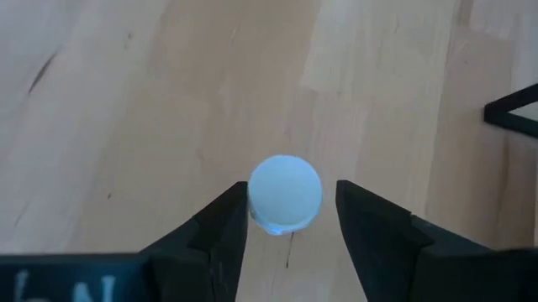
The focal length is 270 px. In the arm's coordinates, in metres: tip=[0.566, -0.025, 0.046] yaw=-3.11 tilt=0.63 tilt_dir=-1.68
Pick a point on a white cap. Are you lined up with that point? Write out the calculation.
White cap: at (284, 183)
Where the gripper would land if lowered vertically: (294, 194)
Gap right in the picture ≈ -0.006 m
Gap up in the picture ≈ 0.001 m
Picture right, in the arm's axes = (cos(yaw), sin(yaw)) = (cos(-3.11), sin(-3.11)) = (-1.000, -0.032)
Picture up, in the arm's axes = (-sin(yaw), cos(yaw)) = (0.032, -1.000)
Move = gap right · picture right + gap up · picture up = -0.006 · (-1.000, -0.032) + 0.001 · (0.032, -1.000) = (0.006, -0.001) m
Target = tip + move = (0.566, -0.025) + (0.006, -0.001) = (0.572, -0.026) m
Distance to move = √(0.006² + (-0.001)²) = 0.006 m
Lined up (within 0.02 m)? 0.006 < 0.02, so yes
